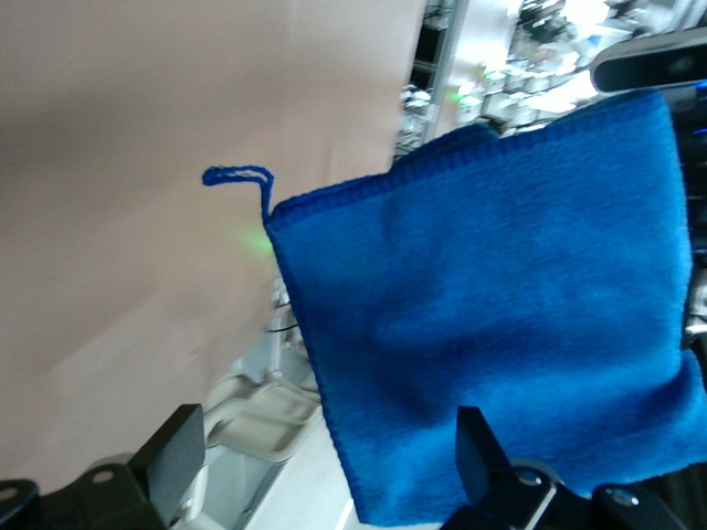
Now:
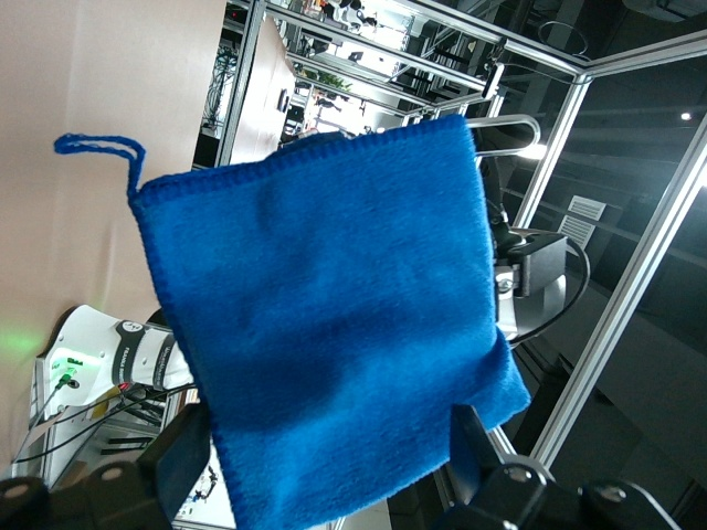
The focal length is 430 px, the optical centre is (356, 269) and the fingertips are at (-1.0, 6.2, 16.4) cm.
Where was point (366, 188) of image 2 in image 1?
[502, 201]
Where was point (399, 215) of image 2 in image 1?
[544, 231]
